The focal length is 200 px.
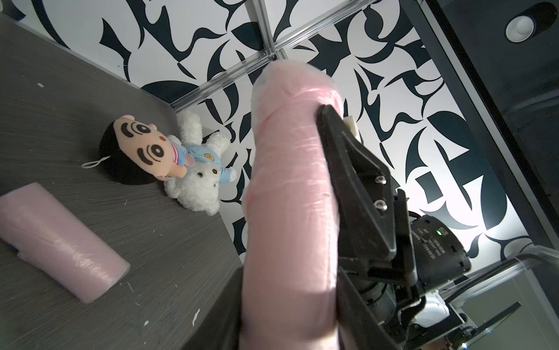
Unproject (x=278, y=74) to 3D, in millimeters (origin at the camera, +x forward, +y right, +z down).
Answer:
(104, -3, -47)

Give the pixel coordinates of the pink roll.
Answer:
[290, 212]

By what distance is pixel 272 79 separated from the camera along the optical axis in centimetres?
10.4

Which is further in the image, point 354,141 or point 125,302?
point 125,302

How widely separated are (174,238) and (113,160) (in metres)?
0.199

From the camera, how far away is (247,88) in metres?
0.776

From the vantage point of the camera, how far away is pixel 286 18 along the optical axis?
66.0 centimetres

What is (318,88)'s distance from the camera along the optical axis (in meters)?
0.102

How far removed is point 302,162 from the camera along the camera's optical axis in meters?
0.087

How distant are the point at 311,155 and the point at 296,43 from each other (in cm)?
79.4

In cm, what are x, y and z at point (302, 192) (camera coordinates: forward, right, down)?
(8.2, 0.7, 0.9)

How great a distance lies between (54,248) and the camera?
20.7cm

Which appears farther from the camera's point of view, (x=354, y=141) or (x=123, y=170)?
(x=123, y=170)

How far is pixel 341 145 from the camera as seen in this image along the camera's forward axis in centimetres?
9.5

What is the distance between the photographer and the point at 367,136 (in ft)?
2.324

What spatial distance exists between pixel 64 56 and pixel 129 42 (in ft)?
0.478

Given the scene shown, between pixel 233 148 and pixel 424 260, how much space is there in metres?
0.701

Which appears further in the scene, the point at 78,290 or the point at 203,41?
the point at 203,41
